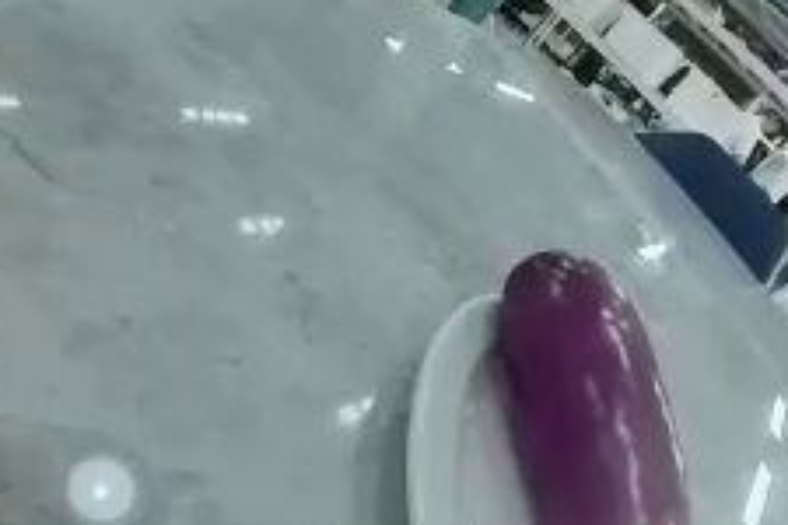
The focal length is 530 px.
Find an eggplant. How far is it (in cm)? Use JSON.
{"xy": [593, 421], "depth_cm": 15.8}
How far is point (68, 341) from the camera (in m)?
0.12
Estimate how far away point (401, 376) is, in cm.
17.2
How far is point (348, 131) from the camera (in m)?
0.26
